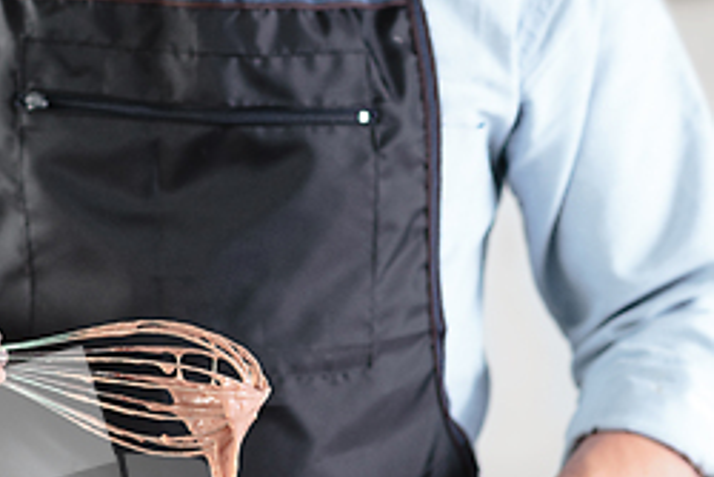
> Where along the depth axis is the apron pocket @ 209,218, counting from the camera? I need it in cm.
125.2 centimeters
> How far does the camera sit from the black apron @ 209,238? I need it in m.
1.252 meters
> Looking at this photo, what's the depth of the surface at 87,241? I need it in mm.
1255 millimeters
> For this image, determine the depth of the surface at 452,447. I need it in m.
1.349 meters
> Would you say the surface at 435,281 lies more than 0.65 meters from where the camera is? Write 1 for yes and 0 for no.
1
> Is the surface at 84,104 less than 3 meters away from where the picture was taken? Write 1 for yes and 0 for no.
1
